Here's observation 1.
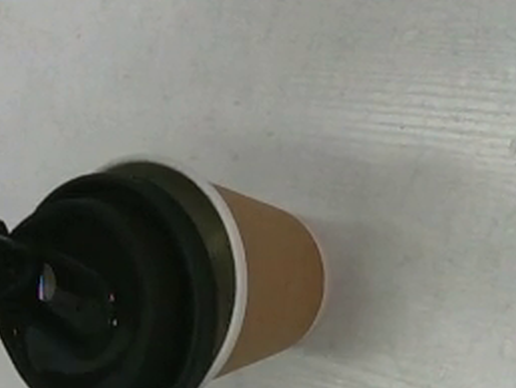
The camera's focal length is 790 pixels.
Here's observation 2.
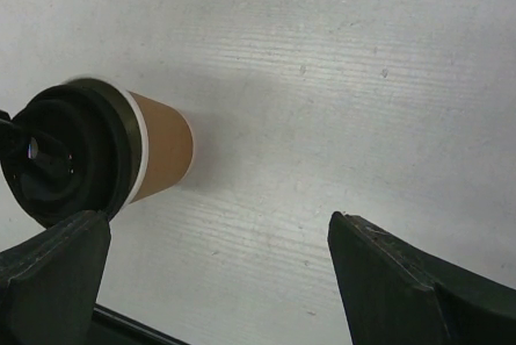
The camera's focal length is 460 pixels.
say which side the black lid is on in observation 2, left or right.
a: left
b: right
a
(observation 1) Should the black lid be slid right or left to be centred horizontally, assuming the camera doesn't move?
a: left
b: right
b
